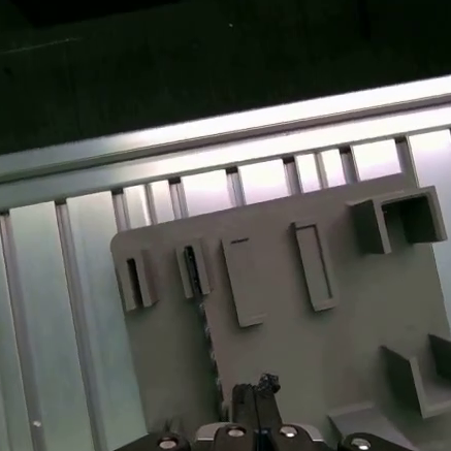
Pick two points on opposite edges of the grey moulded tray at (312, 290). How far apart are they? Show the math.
Real size ≈ 20.6 cm
Edge pixels: (138, 381), (444, 317)
Apparent size = √((444 - 138)² + (381 - 317)²) = 313 px
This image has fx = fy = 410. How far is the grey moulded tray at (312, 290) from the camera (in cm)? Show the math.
Depth = focal length · real size / apparent size = 410 · 20.6 / 313 = 27.0 cm
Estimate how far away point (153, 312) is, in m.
0.267
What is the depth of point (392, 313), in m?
0.268
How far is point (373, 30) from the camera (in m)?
1.117
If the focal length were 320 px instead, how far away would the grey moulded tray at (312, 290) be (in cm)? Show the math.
Depth = focal length · real size / apparent size = 320 · 20.6 / 313 = 21.1 cm
